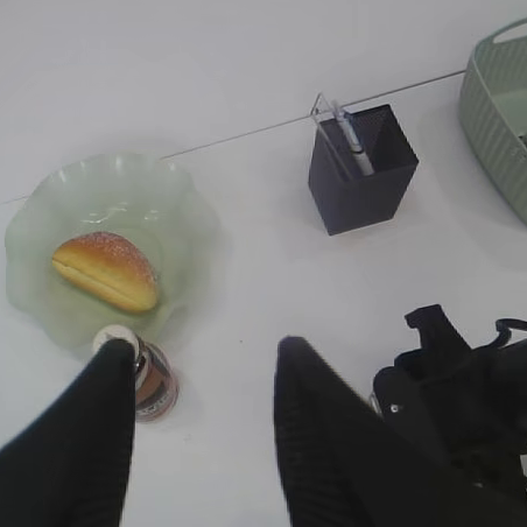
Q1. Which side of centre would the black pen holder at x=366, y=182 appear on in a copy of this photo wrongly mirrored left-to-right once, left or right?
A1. left

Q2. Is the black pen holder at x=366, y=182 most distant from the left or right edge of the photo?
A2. left

